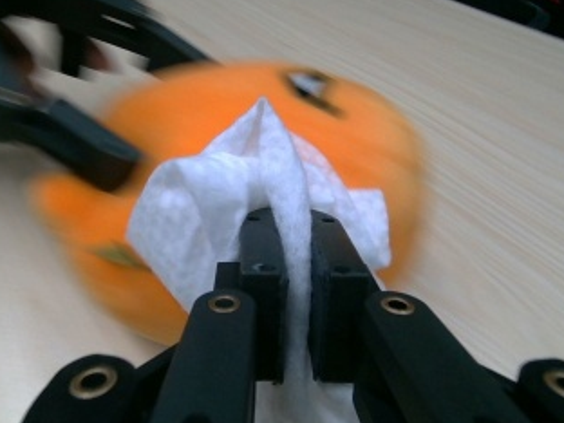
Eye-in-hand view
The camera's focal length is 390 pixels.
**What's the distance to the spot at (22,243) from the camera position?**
185 mm

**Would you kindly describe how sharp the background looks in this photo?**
The background is blurry, while the gripper in the foreground looks fairly sharp.

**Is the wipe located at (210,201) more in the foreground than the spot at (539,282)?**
yes

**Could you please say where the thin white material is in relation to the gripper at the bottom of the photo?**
The thin white material is held between the gripper's two black jaws.

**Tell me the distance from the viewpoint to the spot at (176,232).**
96 mm

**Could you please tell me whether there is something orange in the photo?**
Yes, there is.

